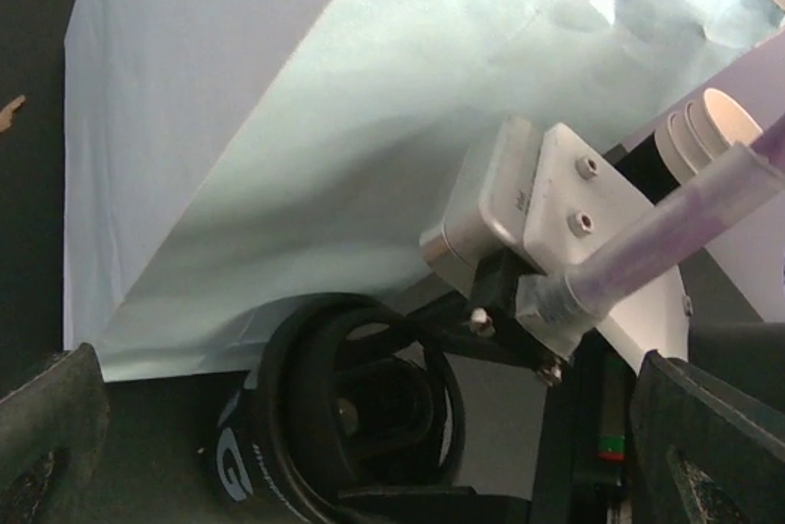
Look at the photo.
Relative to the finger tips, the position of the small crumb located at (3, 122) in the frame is higher.
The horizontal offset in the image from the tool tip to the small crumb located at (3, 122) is 7.6 in left.
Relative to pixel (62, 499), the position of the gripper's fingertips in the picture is higher.
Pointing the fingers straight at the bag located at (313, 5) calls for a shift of 0.5 in left and 2.1 in up.
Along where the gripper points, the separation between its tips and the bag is 1.9 in.
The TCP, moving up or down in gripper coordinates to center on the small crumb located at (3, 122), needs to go 1.1 in down.
